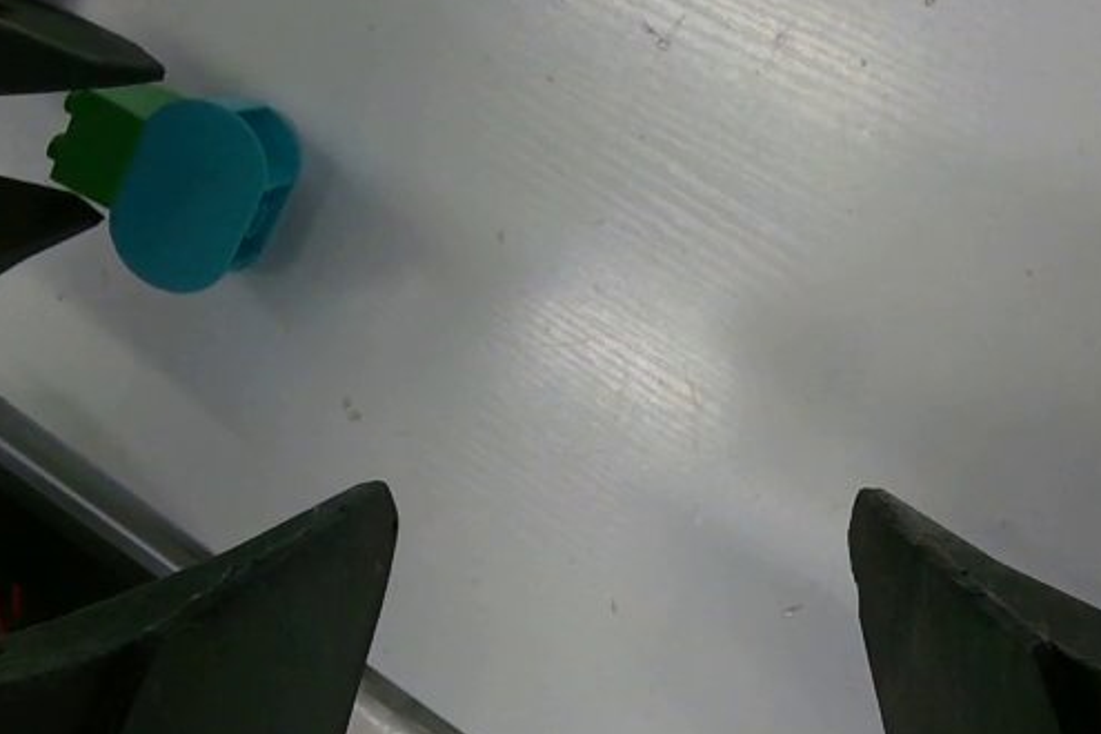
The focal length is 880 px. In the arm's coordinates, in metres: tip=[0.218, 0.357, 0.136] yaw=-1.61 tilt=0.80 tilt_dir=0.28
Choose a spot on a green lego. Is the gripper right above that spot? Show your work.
Green lego: at (90, 154)
Going straight down, the gripper lands at: (762, 414)
Error right in the picture ≈ -0.195 m
Error up in the picture ≈ 0.078 m
Picture right, in the arm's axes = (cos(yaw), sin(yaw)) = (cos(-1.61), sin(-1.61)) = (-0.039, -0.999)
Picture up, in the arm's axes = (-sin(yaw), cos(yaw)) = (0.999, -0.039)
Move = error right × picture right + error up × picture up = -0.195 × (-0.039, -0.999) + 0.078 × (0.999, -0.039) = (0.086, 0.192) m
New position = tip + move = (0.218, 0.357) + (0.086, 0.192) = (0.304, 0.549) m
Length of the move = √(0.086² + 0.192²) = 0.210 m
Lined up (within 0.02 m)? 0.210 ≥ 0.02, so no
